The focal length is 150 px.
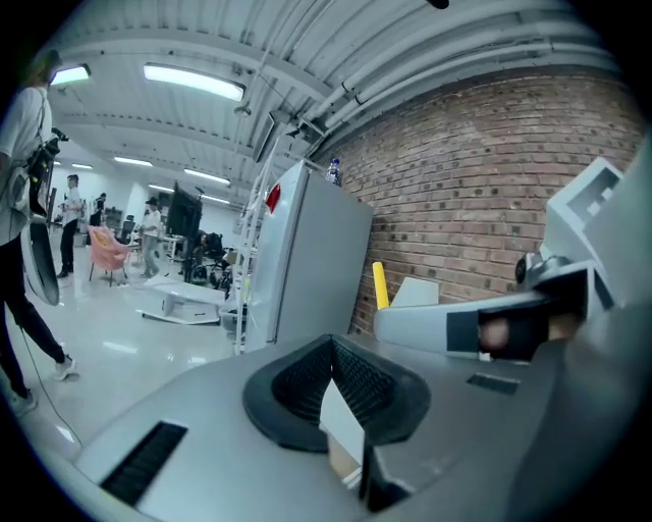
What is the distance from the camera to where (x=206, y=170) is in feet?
9.946

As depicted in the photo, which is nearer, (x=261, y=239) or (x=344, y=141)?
(x=261, y=239)

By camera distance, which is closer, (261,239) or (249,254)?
(261,239)

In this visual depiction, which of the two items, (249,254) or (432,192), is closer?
(432,192)

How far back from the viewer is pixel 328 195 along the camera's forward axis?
72.8 cm

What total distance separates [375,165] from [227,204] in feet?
15.730

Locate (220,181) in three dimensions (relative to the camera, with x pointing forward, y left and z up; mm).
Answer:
(3229, 2744, 1965)

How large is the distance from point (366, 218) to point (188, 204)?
257.0 cm

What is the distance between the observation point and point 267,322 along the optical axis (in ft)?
2.084

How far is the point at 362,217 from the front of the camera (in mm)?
885

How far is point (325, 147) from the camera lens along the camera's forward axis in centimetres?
180.0

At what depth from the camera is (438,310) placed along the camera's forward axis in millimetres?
66

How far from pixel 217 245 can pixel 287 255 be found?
16.088ft

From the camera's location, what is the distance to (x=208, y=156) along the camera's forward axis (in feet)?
8.375

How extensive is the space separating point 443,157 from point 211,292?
269.2cm

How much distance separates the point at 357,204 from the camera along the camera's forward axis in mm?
847

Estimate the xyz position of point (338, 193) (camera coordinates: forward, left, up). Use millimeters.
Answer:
(761, -55, 341)

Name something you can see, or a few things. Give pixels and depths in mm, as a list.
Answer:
- cutter (379,286): 132 mm
